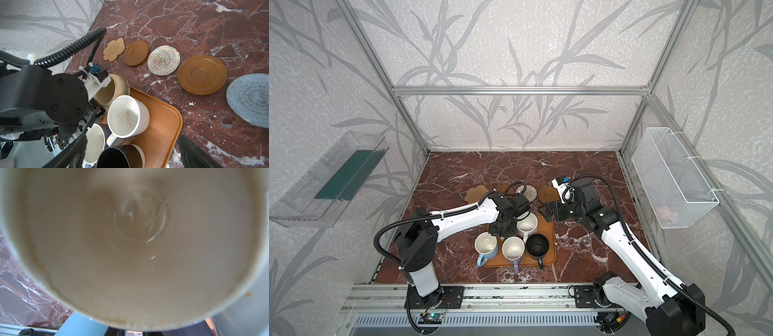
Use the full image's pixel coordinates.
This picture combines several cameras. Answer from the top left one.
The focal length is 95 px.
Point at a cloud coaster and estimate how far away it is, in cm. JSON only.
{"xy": [114, 49], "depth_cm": 45.0}
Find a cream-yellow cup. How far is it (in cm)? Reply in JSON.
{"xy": [116, 85], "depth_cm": 25.7}
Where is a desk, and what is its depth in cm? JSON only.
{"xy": [204, 29], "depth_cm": 29.5}
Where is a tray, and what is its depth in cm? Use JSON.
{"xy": [167, 123], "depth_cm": 25.8}
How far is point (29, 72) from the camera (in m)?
0.09
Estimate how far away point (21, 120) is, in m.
0.11
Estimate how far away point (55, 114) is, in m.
0.10
